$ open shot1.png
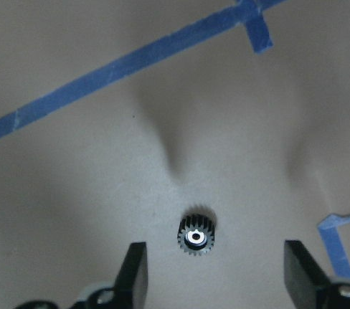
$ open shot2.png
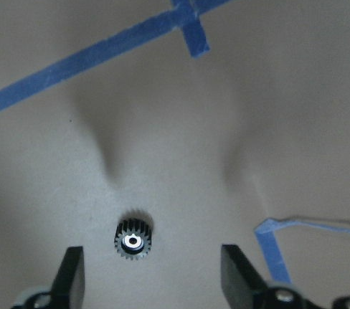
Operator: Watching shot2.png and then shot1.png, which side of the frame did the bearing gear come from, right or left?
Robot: left
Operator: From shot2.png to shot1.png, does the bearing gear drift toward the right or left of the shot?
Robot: right
